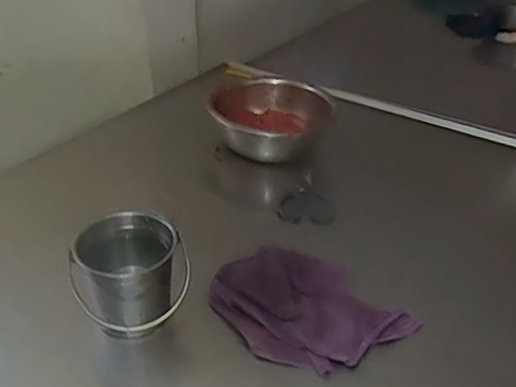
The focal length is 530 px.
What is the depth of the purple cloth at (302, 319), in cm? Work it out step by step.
Endpoints: (218, 271), (414, 332)
Physical size ≈ 30.3 cm
Size in the image = √((414 - 218)² + (332 - 271)²) = 205 px
Depth = focal length · physical size / size in the image = 530 · 30.3 / 205 = 78.3 cm
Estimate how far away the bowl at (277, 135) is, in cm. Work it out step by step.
Endpoints: (207, 110), (334, 110)
Physical size ≈ 28.6 cm
Size in the image = 334 - 207 = 127 px
Depth = focal length · physical size / size in the image = 530 · 28.6 / 127 = 119.4 cm
